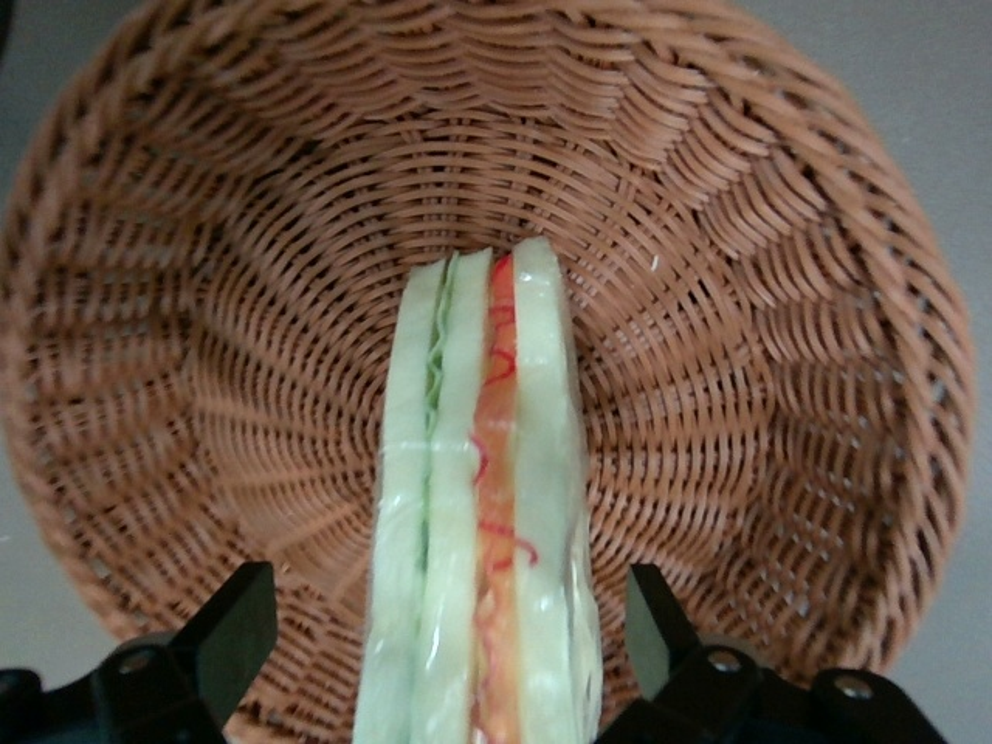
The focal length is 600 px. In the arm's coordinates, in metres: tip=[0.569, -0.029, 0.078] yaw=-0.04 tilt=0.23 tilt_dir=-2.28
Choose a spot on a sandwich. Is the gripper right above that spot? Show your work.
Sandwich: at (482, 529)
Where the gripper would land: (455, 572)
Gap right in the picture ≈ 0.010 m
Gap up in the picture ≈ 0.023 m
Picture right, in the arm's axes = (cos(yaw), sin(yaw)) = (cos(-0.04), sin(-0.04)) = (0.999, -0.040)
Picture up, in the arm's axes = (-sin(yaw), cos(yaw)) = (0.040, 0.999)
Move = gap right × picture right + gap up × picture up = 0.010 × (0.999, -0.040) + 0.023 × (0.040, 0.999) = (0.011, 0.023) m
Target = tip + move = (0.569, -0.029) + (0.011, 0.023) = (0.580, -0.006) m
Length of the move = √(0.011² + 0.023²) = 0.025 m
Lined up (within 0.02 m)? 0.025 ≥ 0.02, so no
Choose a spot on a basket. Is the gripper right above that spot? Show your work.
Basket: at (744, 310)
Where the gripper would land: (455, 572)
Gap right in the picture ≈ 0.083 m
Gap up in the picture ≈ 0.060 m
Picture right, in the arm's axes = (cos(yaw), sin(yaw)) = (cos(-0.04), sin(-0.04)) = (0.999, -0.040)
Picture up, in the arm's axes = (-sin(yaw), cos(yaw)) = (0.040, 0.999)
Move = gap right × picture right + gap up × picture up = 0.083 × (0.999, -0.040) + 0.060 × (0.040, 0.999) = (0.085, 0.057) m
Target = tip + move = (0.569, -0.029) + (0.085, 0.057) = (0.654, 0.028) m
Length of the move = √(0.085² + 0.057²) = 0.102 m
Lined up (within 0.02 m)? 0.102 ≥ 0.02, so no
